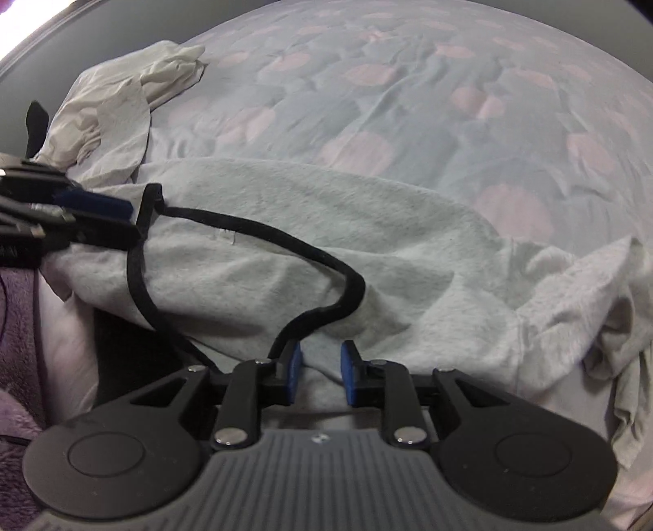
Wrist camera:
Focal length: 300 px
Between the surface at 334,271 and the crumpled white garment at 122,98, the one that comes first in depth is the surface at 334,271.
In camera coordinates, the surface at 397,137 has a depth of 26.3 cm.
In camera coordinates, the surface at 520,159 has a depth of 23.1 cm.
